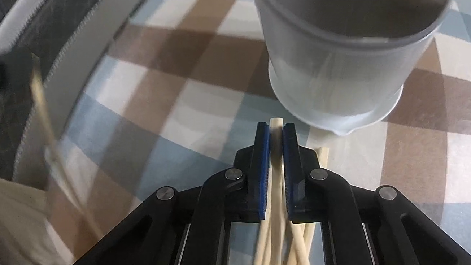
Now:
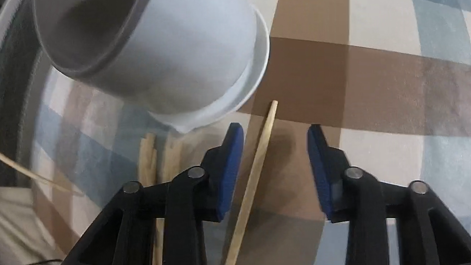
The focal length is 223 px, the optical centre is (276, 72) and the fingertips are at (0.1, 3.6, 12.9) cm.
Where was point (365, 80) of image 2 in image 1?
[455, 98]
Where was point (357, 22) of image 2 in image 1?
[443, 58]
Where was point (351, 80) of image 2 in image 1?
[447, 98]
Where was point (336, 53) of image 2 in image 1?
[436, 79]
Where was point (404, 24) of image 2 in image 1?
[470, 62]
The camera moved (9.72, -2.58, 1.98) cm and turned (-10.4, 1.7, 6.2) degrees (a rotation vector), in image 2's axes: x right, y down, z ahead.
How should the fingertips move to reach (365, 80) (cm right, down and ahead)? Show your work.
Same point in image 1: (455, 98)
Lens distortion: too large to triangulate
Depth by eye ≈ 13.5 cm
Right of the camera ≈ 5.7 cm
Down from the camera ≈ 0.5 cm
Offset = (right, down, depth) - fingertips = (5.7, 0.5, 13.5) - (0.1, 3.6, 12.9) = (5.6, -3.1, 0.6) cm
Would closing now pinch that exact spot? no
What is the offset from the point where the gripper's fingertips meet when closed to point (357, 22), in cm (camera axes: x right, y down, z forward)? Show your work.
Same point in image 1: (443, 58)
Lens distortion: too large to triangulate
Depth by eye ≈ 15.3 cm
Right of the camera ≈ 5.9 cm
Down from the camera ≈ -3.7 cm
Offset = (right, down, depth) - fingertips = (5.9, -3.7, 15.3) - (0.1, 3.6, 12.9) = (5.8, -7.3, 2.4) cm
Would closing now pinch that exact spot? no
